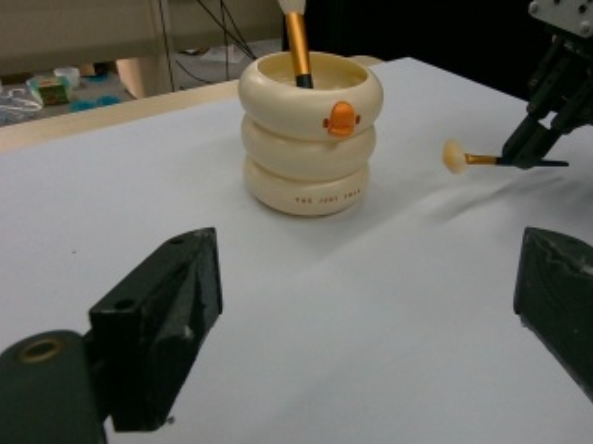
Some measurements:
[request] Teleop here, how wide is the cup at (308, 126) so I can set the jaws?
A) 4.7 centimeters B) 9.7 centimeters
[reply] B
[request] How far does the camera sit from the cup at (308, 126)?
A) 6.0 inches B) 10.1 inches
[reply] B
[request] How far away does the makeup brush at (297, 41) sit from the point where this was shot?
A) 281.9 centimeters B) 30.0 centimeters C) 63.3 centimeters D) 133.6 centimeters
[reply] B
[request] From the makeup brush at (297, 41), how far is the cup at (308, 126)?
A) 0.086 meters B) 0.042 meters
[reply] A
